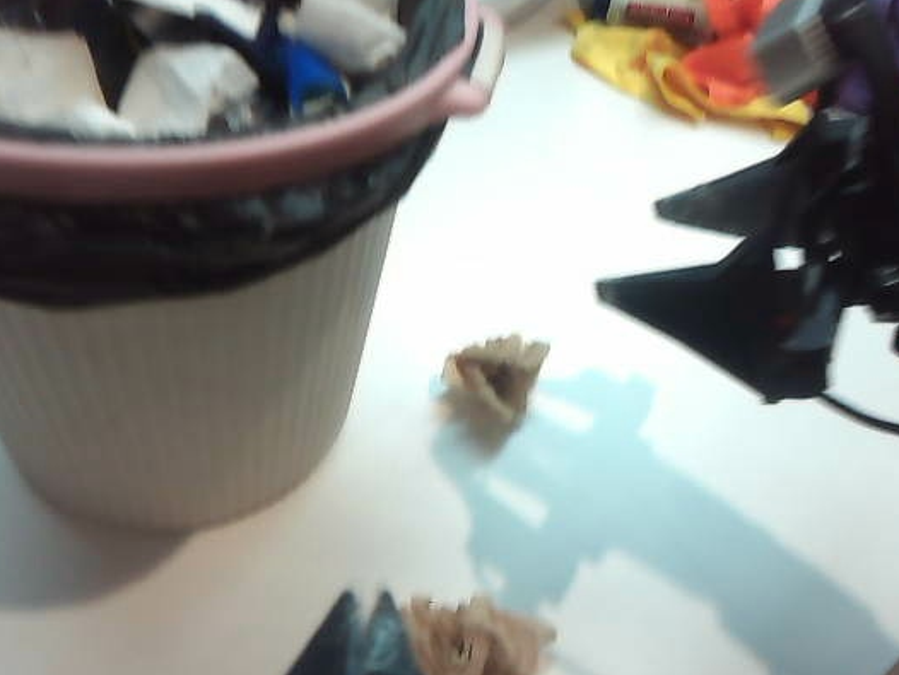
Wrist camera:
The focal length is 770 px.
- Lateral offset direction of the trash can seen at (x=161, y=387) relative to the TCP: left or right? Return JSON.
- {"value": "left"}
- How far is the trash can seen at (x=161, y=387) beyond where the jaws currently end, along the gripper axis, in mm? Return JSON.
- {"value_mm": 176}
